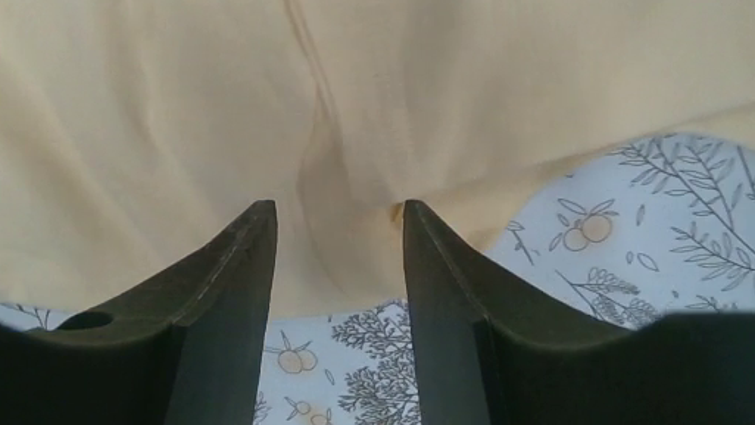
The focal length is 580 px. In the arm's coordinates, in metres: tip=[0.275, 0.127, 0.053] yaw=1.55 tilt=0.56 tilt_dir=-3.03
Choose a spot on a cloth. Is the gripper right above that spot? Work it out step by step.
Cloth: pixel (171, 3)
Spot straight below the gripper: (349, 158)
Gap right in the picture ≈ -0.055 m
Gap up in the picture ≈ 0.049 m
Picture right, in the arm's axes = (cos(yaw), sin(yaw)) = (cos(1.55), sin(1.55)) = (0.021, 1.000)
Picture up, in the arm's axes = (-sin(yaw), cos(yaw)) = (-1.000, 0.021)
Move = gap right * picture right + gap up * picture up = -0.055 * (0.021, 1.000) + 0.049 * (-1.000, 0.021) = (-0.050, -0.054) m
Goal = tip + move = (0.275, 0.127) + (-0.050, -0.054) = (0.225, 0.073) m
Distance to move = sqrt((-0.050)^2 + (-0.054)^2) = 0.074 m
Lined up (within 0.02 m)? 0.074 >= 0.02, so no
